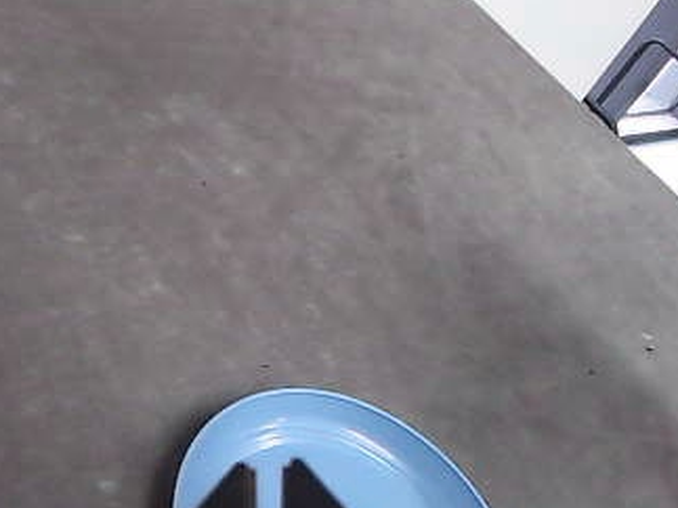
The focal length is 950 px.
- Looking from the camera, how much further away is the spot at pixel (578, 231) than the spot at pixel (141, 364), in centimetres? Round it.
- 37 centimeters behind.
- Based on this photo, what's the distance between the spot at pixel (213, 223) and the spot at pixel (61, 51), in centimetres? Round it.
- My estimate is 19 centimeters.
- Is the spot at pixel (49, 198) less than 80 centimeters away from where the picture was taken?
- Yep
- From the viewpoint of this shot, is the spot at pixel (213, 311) under 30 centimeters away?
- Nope
- The spot at pixel (61, 51) — depth, in centimetres? Round it.
- Close to 72 centimeters.
- How far is the spot at pixel (213, 223) from where the picture was taken, in centimetres? Round it.
- The camera is 66 centimeters from the spot at pixel (213, 223).
- Give me the depth of the spot at pixel (467, 309). Use centimetres. Round it.
- Looks like 74 centimeters.
